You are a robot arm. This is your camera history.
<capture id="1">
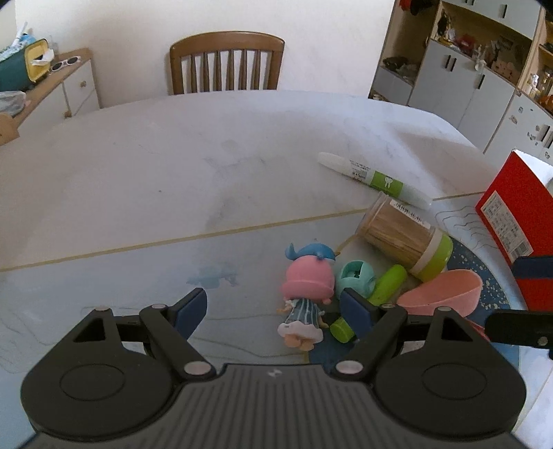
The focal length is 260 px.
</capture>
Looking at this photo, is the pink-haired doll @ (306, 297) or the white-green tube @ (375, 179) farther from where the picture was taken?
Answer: the white-green tube
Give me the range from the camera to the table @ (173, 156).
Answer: 10.7 in
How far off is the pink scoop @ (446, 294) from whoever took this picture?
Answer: 6.1 in
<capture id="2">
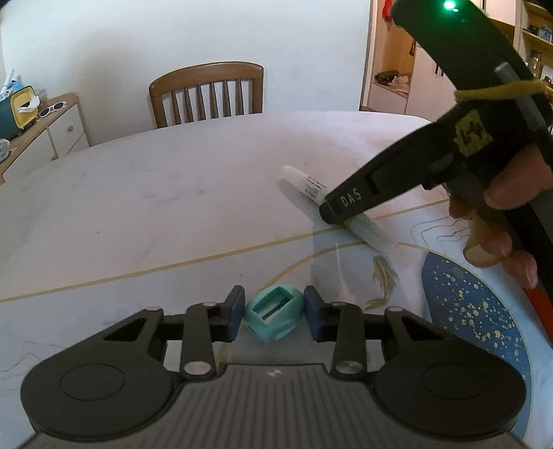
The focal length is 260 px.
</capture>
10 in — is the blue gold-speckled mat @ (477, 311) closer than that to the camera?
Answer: yes
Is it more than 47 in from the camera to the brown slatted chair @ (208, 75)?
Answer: no
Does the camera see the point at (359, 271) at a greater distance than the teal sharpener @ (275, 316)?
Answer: yes
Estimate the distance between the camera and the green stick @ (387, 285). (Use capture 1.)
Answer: 7.1 in
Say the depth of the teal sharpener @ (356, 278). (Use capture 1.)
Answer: 6.8 in
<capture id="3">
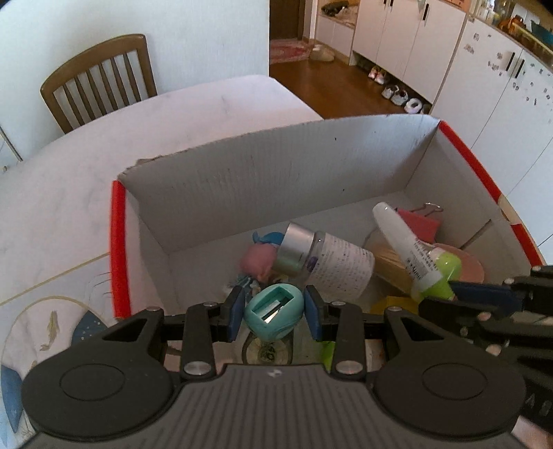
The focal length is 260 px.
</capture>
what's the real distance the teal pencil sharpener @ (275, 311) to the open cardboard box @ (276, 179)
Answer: 4.2 in
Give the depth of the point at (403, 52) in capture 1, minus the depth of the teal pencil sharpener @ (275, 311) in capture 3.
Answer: 81.1 in
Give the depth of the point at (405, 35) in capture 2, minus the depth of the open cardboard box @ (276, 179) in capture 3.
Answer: 68.2 in
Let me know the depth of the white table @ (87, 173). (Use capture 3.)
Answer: 11.5 in
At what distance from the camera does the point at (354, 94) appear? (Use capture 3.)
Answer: 69.1 in
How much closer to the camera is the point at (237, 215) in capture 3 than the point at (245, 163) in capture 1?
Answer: 2.2 in
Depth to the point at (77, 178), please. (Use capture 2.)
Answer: 11.4 in
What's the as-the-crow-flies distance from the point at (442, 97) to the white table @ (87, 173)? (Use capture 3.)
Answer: 77.4 in
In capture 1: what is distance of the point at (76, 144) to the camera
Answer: 10.9 in
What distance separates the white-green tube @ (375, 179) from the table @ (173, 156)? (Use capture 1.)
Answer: 9.0 in
